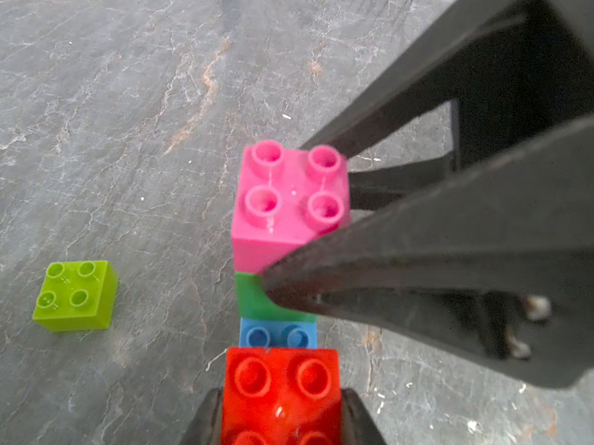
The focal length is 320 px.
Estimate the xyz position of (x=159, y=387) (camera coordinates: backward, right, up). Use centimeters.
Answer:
(-16.1, -7.3, -8.2)

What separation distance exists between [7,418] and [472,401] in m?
0.241

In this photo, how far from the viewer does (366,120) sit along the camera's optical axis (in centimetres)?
9.1

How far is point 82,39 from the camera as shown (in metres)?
0.330

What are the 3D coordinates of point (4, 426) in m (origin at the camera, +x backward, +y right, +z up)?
(-0.143, -0.143, -0.093)

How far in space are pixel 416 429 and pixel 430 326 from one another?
0.111 meters

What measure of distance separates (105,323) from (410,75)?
0.184 m

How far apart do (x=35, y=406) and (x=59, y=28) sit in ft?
1.187

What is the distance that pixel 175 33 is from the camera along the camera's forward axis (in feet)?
1.165

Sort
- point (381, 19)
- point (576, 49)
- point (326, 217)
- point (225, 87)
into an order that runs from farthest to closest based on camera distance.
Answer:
point (381, 19)
point (225, 87)
point (326, 217)
point (576, 49)

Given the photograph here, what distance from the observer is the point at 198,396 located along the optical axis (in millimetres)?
161

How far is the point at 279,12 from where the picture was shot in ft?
1.331

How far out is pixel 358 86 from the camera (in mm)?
335

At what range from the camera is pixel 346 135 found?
0.311ft

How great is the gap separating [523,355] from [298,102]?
27.7 cm

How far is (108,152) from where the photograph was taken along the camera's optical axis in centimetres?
24.7

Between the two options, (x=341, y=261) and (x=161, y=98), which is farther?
(x=161, y=98)

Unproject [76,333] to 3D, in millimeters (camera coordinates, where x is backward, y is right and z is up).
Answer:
(-171, -125, -59)

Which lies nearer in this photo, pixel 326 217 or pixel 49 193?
pixel 326 217

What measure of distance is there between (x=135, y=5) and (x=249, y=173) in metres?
0.409

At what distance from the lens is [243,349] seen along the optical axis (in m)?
0.085

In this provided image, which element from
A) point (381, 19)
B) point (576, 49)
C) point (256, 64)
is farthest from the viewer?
point (381, 19)

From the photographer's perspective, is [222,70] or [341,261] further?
[222,70]
